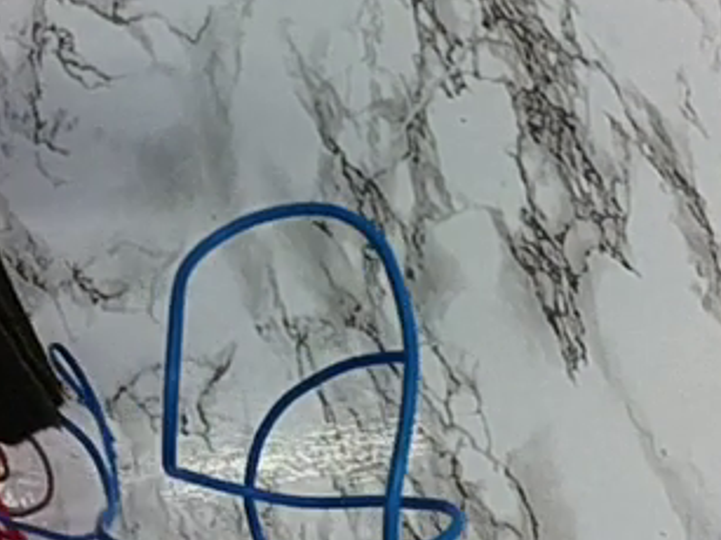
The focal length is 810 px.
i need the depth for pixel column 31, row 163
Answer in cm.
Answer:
25.5 cm
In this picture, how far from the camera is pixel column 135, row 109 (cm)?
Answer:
27.2 cm
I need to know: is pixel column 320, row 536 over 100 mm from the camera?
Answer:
Yes
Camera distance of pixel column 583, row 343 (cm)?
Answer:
31.3 cm
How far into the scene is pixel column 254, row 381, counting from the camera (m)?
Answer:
0.266 m
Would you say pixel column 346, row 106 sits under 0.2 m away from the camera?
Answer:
No
